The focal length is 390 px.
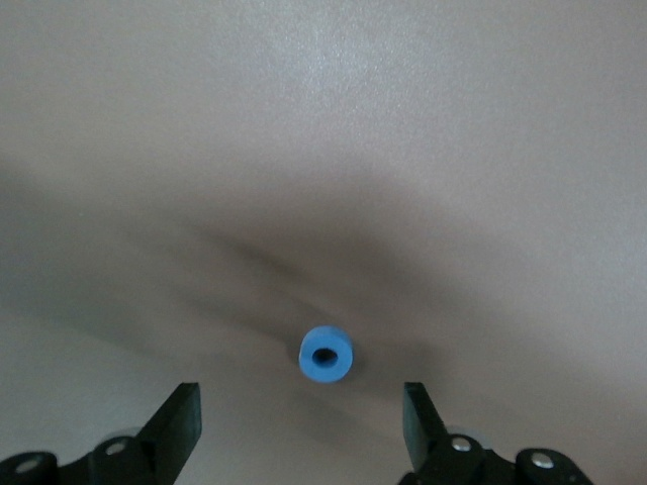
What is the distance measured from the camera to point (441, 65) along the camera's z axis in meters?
0.15

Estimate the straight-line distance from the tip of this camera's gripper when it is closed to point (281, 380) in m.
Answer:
0.03

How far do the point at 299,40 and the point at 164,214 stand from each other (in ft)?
0.30

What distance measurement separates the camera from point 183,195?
166mm

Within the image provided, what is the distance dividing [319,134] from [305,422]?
13.7 centimetres

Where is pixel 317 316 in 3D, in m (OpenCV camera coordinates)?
(-0.004, 0.032, 0.179)

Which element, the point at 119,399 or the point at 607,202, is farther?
the point at 119,399

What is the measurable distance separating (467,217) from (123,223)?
148 millimetres

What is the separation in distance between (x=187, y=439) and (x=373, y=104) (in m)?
0.14

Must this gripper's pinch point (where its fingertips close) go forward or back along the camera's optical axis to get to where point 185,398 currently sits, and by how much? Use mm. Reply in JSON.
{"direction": "back", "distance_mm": 26}

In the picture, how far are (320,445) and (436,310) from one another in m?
0.09

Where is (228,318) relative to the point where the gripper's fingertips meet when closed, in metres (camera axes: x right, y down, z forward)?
(-0.034, -0.029, 0.015)

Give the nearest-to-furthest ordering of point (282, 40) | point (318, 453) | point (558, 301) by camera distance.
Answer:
point (282, 40) < point (558, 301) < point (318, 453)

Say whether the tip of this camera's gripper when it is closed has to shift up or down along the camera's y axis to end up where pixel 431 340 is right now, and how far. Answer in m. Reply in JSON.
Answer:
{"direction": "up", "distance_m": 0.019}

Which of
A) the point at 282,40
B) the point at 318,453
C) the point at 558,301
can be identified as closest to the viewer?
the point at 282,40

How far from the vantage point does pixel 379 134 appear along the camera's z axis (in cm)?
15.9

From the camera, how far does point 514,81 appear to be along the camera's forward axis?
0.15m

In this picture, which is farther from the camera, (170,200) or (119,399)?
(119,399)

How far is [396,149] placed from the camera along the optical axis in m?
0.16

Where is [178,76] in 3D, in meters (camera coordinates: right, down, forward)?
(-0.058, -0.067, 0.154)

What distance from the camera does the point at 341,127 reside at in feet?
0.52

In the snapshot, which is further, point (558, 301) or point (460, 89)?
point (558, 301)

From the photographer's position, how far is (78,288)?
17.7 centimetres

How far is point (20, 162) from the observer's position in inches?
6.41

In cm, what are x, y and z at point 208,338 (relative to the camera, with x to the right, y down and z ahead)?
(-5.5, 4.3, 18.2)

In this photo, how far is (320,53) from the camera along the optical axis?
0.496ft

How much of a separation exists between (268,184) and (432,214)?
0.07m
